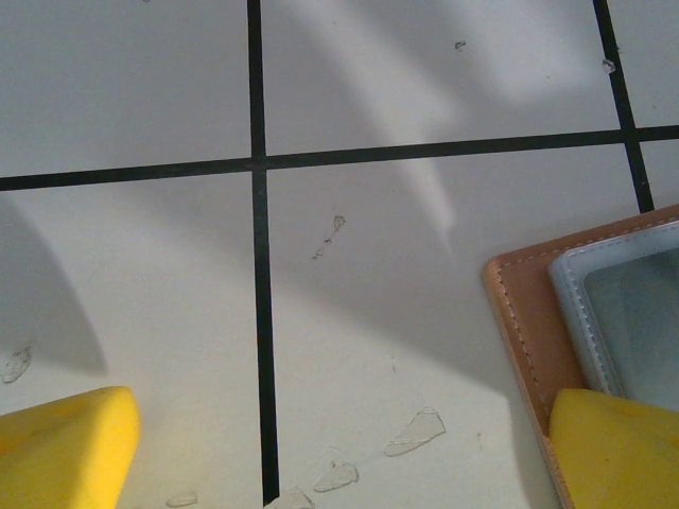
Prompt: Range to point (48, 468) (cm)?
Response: Somewhere near 6.7 centimetres.

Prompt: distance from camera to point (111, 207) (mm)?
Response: About 111 millimetres.

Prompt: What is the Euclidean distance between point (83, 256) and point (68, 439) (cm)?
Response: I'd say 5.3 centimetres.

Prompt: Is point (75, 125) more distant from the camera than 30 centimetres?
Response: no

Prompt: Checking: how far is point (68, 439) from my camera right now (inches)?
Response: The depth is 2.8 inches.

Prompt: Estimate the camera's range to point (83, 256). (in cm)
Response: Roughly 10.9 centimetres.

